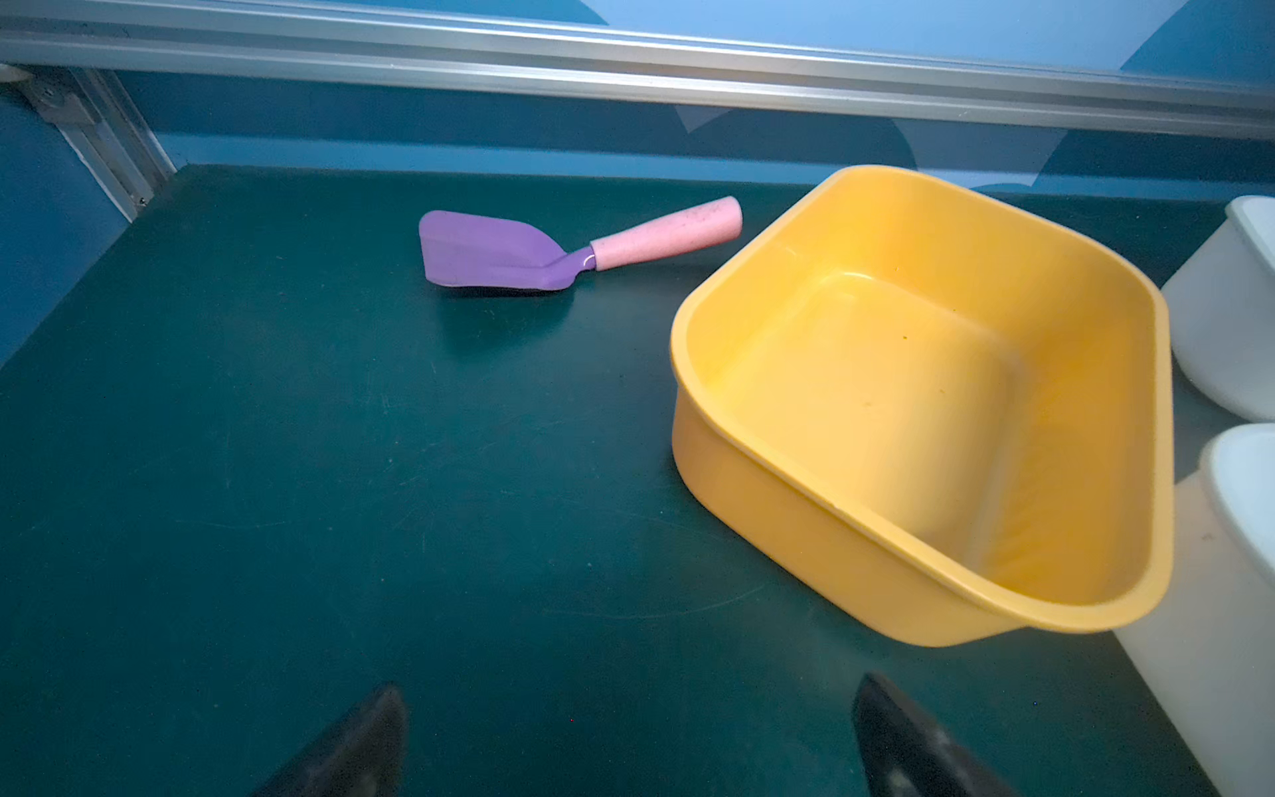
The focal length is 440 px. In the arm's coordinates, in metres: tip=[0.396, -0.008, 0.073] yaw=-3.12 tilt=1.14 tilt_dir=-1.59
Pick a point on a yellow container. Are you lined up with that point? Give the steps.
Yellow container: at (923, 424)
Going straight down, the gripper lands at: (611, 736)
Error right in the picture ≈ 0.159 m
Error up in the picture ≈ 0.126 m
Picture right, in the arm's axes = (cos(yaw), sin(yaw)) = (cos(-3.12), sin(-3.12)) = (-1.000, -0.022)
Picture up, in the arm's axes = (-sin(yaw), cos(yaw)) = (0.022, -1.000)
Move = error right × picture right + error up × picture up = 0.159 × (-1.000, -0.022) + 0.126 × (0.022, -1.000) = (-0.156, -0.129) m
Target = tip + move = (0.396, -0.008) + (-0.156, -0.129) = (0.240, -0.137) m
Length of the move = √((-0.156)² + (-0.129)²) = 0.202 m
Lined up (within 0.02 m)? 0.202 ≥ 0.02, so no
